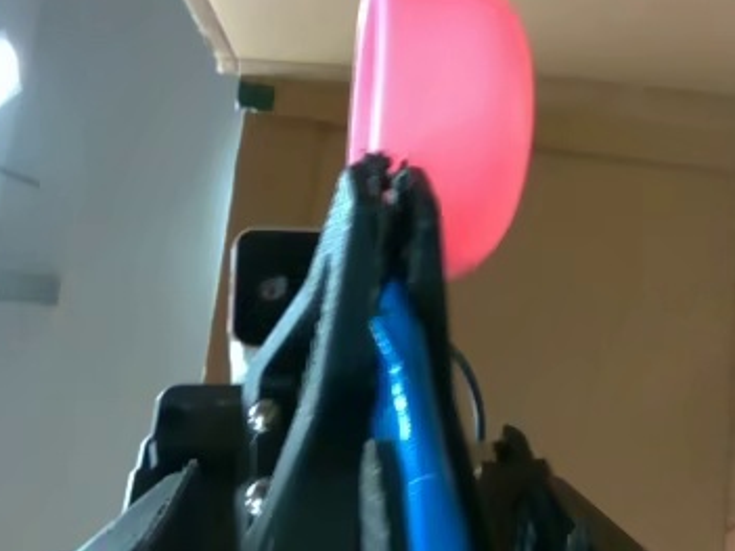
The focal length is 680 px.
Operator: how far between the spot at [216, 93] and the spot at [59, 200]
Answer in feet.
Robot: 2.4 feet
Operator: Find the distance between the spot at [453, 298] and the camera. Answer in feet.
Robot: 3.2 feet
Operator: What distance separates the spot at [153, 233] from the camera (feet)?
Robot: 8.4 feet
